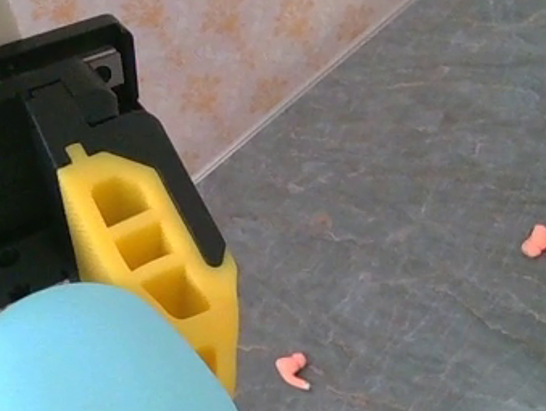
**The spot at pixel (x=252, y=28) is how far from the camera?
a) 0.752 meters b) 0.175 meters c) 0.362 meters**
a) 0.752 meters

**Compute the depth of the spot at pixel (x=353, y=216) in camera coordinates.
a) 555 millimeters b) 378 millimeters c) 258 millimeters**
a) 555 millimeters

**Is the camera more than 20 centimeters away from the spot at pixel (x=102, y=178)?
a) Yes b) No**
b) No

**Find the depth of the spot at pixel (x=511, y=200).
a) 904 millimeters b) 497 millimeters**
b) 497 millimeters

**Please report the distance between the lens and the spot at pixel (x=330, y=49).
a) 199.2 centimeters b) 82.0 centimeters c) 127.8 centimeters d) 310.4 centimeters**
b) 82.0 centimeters

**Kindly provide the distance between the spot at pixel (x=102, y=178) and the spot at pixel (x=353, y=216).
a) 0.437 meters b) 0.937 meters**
a) 0.437 meters

